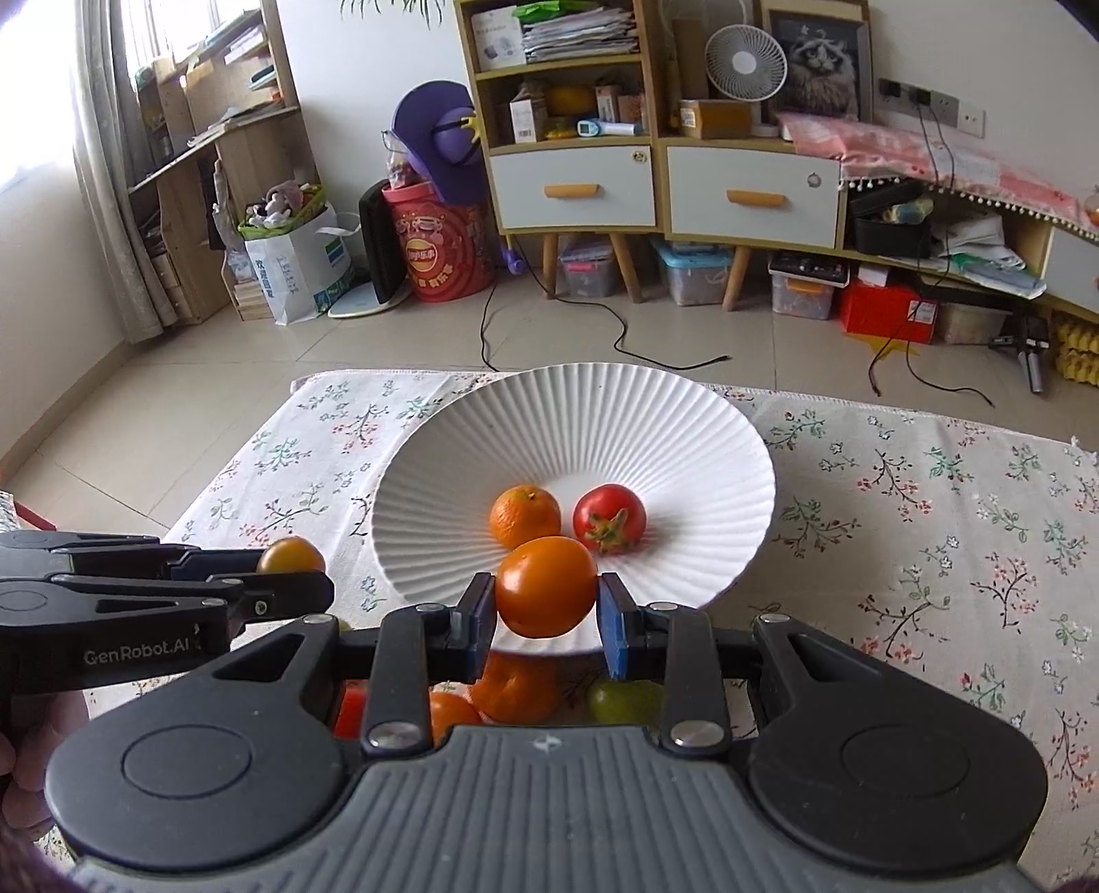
A robot reported the red tomato @ (x=608, y=516) as the less distant object compared with the orange tomato @ (x=547, y=584). Was that report accurate?
Answer: no
Which direction should the orange tomato @ (x=547, y=584) be pushed, toward the camera or away from the camera, so it ends up the same distance from the lens as the red tomato @ (x=608, y=516)?
Answer: away from the camera
